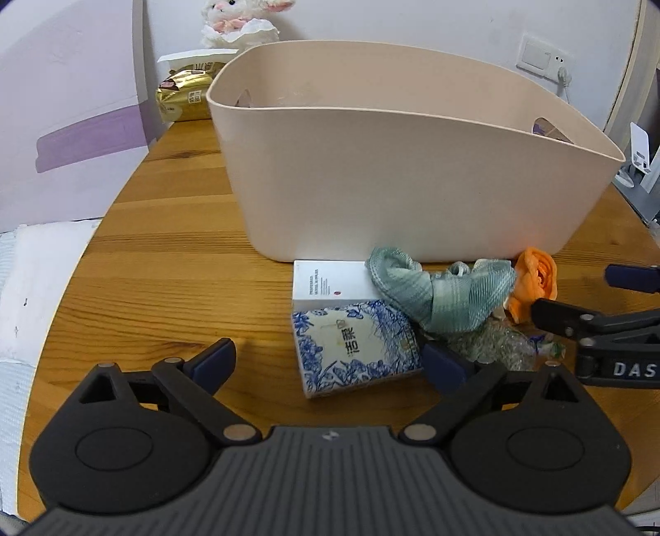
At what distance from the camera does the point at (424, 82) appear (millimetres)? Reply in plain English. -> The point at (424, 82) lies at roughly 282 millimetres from the camera.
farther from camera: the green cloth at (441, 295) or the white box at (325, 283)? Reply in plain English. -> Of the two, the green cloth at (441, 295) and the white box at (325, 283), the farther is the white box.
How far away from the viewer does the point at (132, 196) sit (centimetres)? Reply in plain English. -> The camera sees the point at (132, 196) at a depth of 27 centimetres.
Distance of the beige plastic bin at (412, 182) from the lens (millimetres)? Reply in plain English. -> From the lens, the beige plastic bin at (412, 182) is about 150 millimetres away.
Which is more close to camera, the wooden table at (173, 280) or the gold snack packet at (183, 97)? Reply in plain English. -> Looking at the wooden table at (173, 280) and the gold snack packet at (183, 97), what sits nearer the lens is the wooden table.
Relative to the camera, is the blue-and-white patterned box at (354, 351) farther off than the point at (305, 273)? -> No
